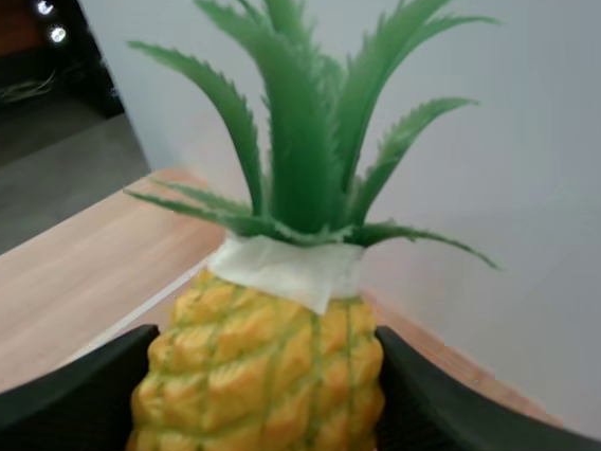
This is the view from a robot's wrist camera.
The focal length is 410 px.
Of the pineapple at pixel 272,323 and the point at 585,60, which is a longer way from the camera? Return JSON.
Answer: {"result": "point at 585,60"}
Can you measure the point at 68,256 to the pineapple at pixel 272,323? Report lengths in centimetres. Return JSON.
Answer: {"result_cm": 55.2}
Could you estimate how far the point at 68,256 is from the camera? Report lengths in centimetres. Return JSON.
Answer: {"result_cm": 54.6}
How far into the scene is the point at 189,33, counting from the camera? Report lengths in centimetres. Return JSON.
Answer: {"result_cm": 45.5}
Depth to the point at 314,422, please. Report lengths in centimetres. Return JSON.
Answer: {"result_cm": 8.3}
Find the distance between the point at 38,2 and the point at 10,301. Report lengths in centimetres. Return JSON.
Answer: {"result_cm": 200.0}
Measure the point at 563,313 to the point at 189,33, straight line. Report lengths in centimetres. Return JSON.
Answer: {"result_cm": 45.4}
